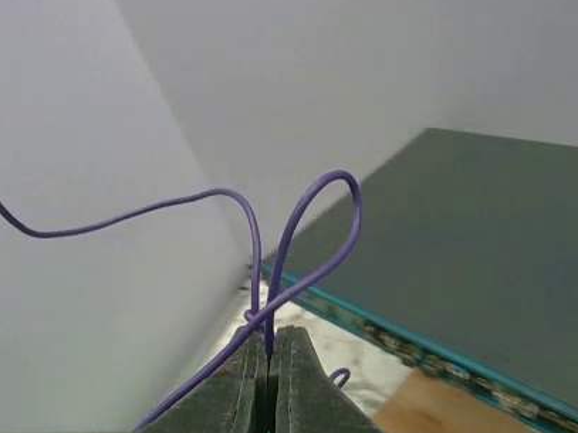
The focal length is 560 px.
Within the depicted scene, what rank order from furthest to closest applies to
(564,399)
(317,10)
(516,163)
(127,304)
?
(127,304), (317,10), (516,163), (564,399)

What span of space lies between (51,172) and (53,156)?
0.067 ft

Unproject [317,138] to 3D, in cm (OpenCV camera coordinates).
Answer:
(4.1, -11.2, 82.0)

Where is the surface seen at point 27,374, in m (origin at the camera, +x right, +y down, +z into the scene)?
(-0.340, 0.205, 0.711)

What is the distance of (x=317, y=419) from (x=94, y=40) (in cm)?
80.1

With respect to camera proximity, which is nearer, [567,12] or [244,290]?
[567,12]

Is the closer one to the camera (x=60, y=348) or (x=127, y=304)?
(x=60, y=348)

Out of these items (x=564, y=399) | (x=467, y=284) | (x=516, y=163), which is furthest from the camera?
(x=516, y=163)

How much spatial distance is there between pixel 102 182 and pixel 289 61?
31.1 centimetres

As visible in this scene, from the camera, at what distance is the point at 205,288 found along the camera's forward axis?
39.31 inches

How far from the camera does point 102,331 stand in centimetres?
81.2

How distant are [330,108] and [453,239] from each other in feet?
1.076

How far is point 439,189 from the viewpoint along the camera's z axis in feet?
1.913

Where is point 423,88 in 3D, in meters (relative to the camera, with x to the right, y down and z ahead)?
(0.164, -0.154, 0.690)

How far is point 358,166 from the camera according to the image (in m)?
0.817

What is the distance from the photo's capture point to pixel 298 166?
87.3 cm

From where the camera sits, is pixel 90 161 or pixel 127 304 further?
pixel 127 304

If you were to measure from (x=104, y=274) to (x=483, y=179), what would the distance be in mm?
540

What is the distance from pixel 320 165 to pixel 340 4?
246 millimetres

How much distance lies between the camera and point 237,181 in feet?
3.156

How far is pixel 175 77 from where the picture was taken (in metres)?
0.873

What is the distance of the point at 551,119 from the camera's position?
2.101ft

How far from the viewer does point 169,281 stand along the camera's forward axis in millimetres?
921
